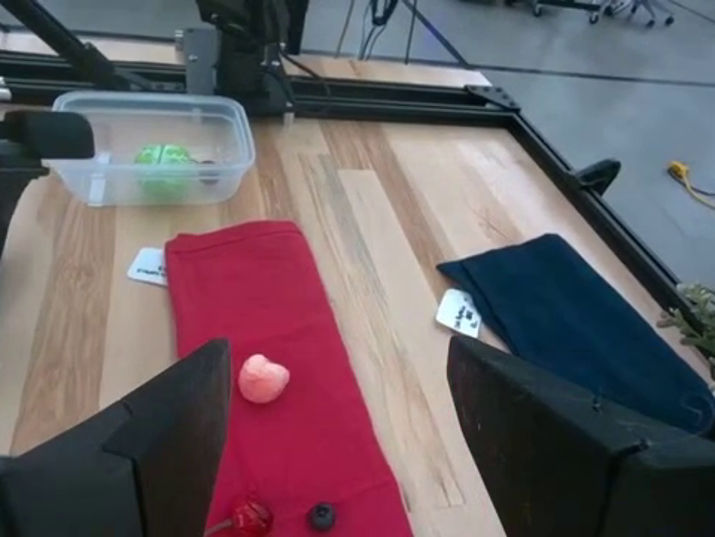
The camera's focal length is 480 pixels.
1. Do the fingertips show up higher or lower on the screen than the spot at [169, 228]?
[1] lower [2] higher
[1] lower
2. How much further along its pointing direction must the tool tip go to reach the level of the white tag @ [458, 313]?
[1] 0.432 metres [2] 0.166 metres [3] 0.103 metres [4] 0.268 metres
[4] 0.268 metres
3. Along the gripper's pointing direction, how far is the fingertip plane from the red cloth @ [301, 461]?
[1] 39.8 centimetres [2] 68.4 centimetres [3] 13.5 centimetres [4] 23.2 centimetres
[3] 13.5 centimetres
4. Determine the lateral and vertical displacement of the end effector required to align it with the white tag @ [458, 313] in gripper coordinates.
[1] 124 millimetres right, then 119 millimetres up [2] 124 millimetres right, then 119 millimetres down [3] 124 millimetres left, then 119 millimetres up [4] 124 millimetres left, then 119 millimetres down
[2] 124 millimetres right, then 119 millimetres down
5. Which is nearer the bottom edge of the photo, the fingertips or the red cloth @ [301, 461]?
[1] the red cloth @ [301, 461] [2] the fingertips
[1] the red cloth @ [301, 461]
